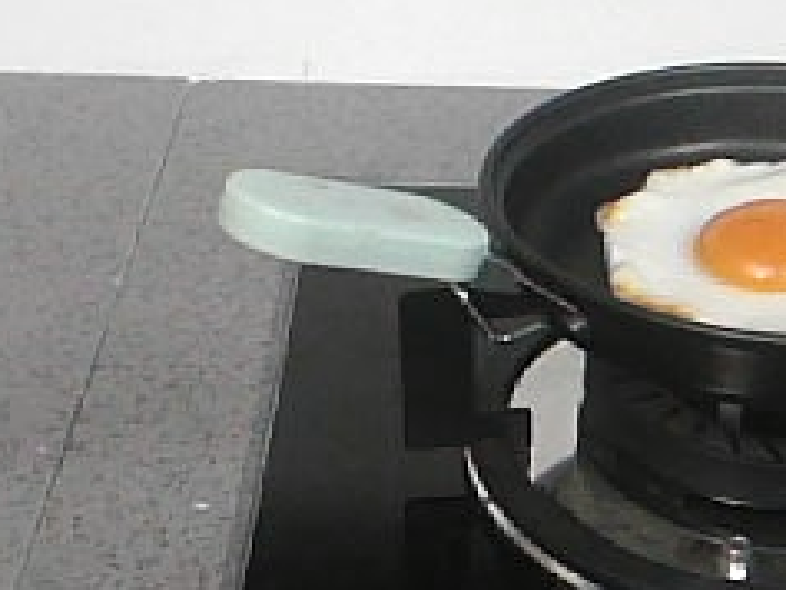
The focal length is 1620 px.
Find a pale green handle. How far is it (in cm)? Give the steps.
Position in the image: (276, 213)
Edges: (219, 207), (488, 245)
Apparent span = sqrt((488 - 219)**2 + (245 - 207)**2) = 272 px
True span ~ 6.3 cm
Distance from the camera = focal length * true span / apparent span = 1620 * 6.3 / 272 = 37.5 cm
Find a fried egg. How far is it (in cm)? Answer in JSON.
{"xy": [747, 246], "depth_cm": 42.5}
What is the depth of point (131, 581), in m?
0.441
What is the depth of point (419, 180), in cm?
62.8
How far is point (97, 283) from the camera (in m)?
0.566
